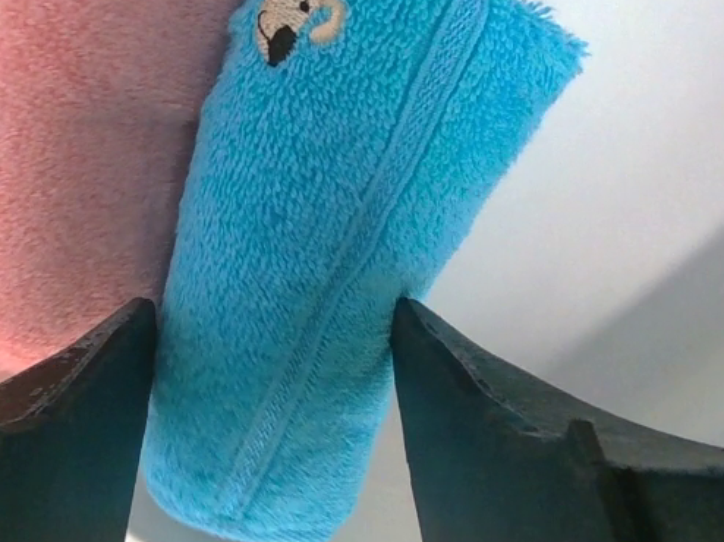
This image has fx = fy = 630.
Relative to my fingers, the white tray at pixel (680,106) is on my right.
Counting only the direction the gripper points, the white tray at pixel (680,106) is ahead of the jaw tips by 4.3 cm.
